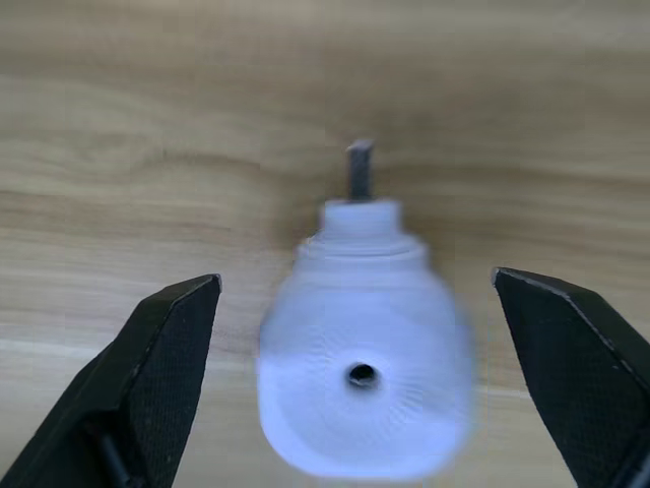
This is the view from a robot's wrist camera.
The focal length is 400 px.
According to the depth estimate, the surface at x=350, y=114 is 117 millimetres from the camera.
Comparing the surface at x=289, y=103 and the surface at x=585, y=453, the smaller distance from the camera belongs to the surface at x=585, y=453.
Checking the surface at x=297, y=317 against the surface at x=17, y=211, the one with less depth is the surface at x=297, y=317.
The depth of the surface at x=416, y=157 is 117 millimetres.
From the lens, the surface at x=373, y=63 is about 114 millimetres away.
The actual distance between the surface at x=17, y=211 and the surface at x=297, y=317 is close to 105 millimetres.
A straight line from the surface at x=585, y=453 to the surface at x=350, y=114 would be 97 millimetres long.
